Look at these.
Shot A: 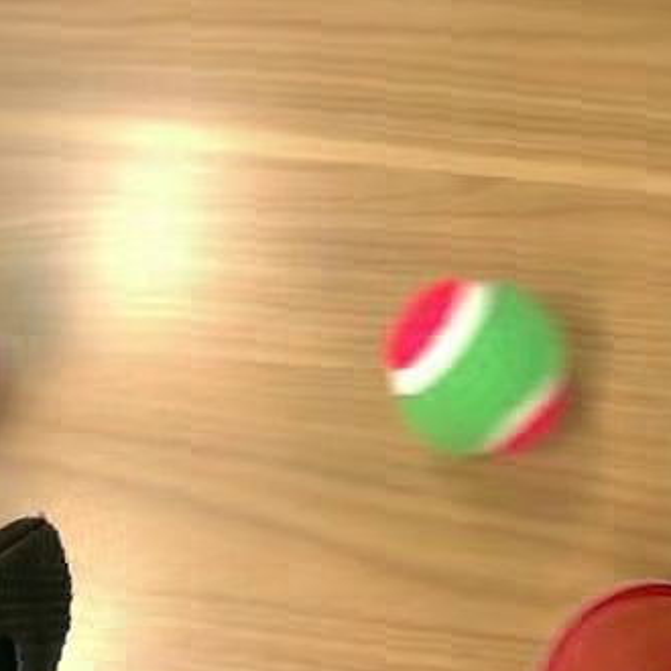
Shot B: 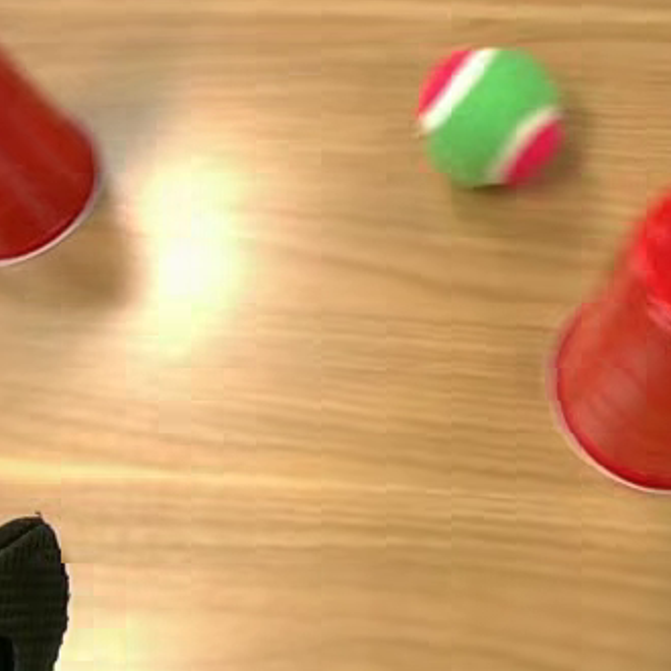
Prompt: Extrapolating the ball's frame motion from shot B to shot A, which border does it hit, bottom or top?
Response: bottom

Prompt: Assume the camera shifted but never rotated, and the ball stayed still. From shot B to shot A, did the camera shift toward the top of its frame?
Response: yes

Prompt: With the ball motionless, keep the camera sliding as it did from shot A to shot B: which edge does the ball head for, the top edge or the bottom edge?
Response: the top edge

